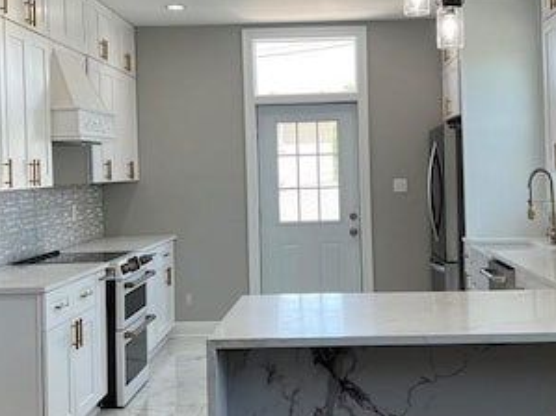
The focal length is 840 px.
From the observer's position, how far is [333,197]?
23.3 ft

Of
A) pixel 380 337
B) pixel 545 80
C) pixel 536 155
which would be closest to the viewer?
pixel 380 337

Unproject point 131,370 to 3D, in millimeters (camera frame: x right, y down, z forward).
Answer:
(-907, 1006, 5344)

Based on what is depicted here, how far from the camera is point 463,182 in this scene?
571 centimetres

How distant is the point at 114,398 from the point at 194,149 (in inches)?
103

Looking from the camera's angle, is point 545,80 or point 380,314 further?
point 545,80

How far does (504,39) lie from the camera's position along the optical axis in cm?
574

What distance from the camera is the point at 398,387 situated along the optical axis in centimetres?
283

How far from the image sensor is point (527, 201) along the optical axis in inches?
224

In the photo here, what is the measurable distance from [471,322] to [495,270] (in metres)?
2.14

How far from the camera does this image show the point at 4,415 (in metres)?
4.01

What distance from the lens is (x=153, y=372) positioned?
19.6 feet

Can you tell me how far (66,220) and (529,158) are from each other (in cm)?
330

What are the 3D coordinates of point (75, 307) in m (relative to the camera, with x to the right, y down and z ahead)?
(-1.05, 0.51, 4.48)

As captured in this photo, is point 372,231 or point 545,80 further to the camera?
point 372,231

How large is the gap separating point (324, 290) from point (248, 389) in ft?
13.6

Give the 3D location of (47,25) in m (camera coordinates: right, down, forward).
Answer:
(-1.34, -1.07, 4.95)

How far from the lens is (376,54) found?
6.95m

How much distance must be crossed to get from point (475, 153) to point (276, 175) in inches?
78.0

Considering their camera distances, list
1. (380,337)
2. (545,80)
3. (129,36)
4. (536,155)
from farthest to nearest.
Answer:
(129,36), (536,155), (545,80), (380,337)

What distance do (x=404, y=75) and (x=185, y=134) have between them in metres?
1.91

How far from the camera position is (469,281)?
5.56 metres
